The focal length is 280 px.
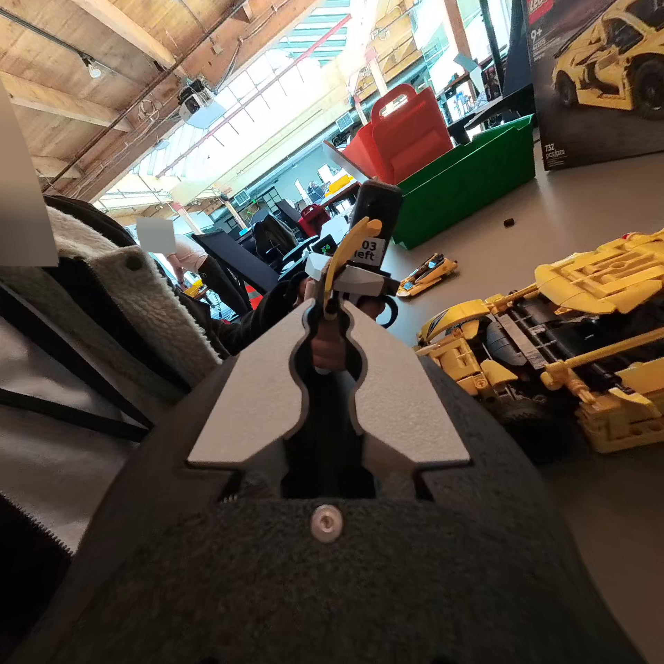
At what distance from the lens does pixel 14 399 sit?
0.193m

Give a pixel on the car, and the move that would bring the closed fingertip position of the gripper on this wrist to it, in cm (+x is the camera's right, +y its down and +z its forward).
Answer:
[556, 341], offset (13.7, 2.1, 1.6)

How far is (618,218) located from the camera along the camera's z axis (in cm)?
30.4

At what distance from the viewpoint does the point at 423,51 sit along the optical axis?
14.977 feet

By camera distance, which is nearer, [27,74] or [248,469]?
[248,469]

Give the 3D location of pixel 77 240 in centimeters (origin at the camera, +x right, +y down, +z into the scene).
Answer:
(-24.0, -8.6, 26.3)

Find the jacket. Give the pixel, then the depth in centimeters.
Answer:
(144, 294), 28.0 centimeters

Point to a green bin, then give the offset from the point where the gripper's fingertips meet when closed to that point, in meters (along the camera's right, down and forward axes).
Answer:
(467, 186), offset (0.254, -0.256, 0.369)

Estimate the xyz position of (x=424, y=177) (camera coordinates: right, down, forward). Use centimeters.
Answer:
(23.1, -38.4, 69.2)

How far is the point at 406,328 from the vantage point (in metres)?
0.360

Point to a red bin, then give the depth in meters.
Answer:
(406,136), 0.993 meters

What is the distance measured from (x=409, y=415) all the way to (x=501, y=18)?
6784mm

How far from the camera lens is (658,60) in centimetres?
31.9

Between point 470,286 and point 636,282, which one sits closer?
point 636,282

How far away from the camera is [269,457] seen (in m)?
0.066

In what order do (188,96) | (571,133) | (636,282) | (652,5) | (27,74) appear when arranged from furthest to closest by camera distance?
(188,96) → (27,74) → (571,133) → (652,5) → (636,282)

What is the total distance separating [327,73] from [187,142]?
2797 millimetres

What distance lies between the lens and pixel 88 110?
140.76 inches

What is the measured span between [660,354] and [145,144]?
575.7cm

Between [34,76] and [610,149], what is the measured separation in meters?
5.116

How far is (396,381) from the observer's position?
8.5cm
